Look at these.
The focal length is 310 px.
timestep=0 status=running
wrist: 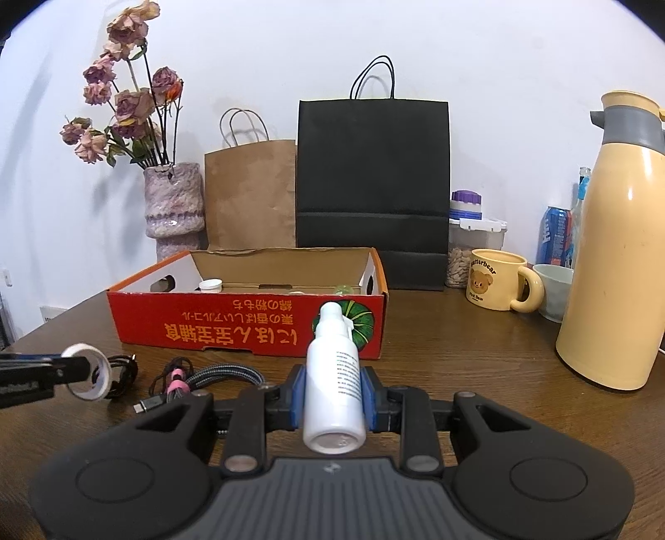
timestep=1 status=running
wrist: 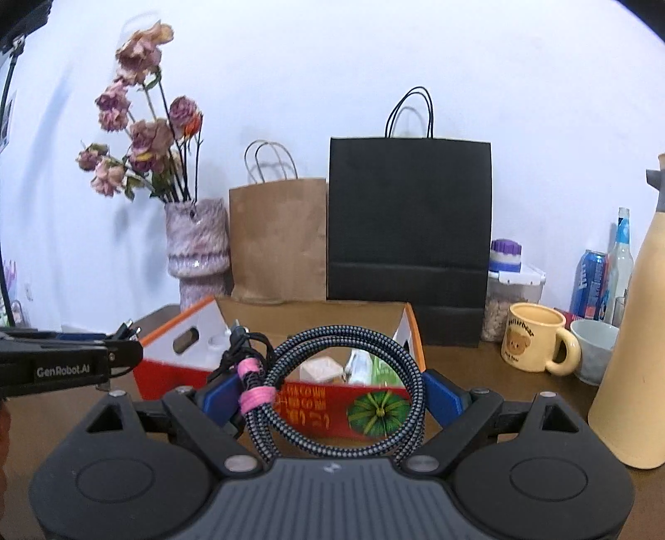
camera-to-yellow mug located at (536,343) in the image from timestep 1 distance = 0.37m
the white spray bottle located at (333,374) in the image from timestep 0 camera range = 0.13m
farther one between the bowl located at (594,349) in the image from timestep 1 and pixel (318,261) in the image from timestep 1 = pixel (318,261) in the image from timestep 1
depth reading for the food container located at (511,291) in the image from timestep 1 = 0.45m
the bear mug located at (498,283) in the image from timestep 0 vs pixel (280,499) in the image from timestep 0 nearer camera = pixel (280,499) in the image from timestep 0
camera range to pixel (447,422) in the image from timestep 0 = 0.09m
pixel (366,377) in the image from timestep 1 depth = 0.36m
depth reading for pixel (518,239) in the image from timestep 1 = 0.52m
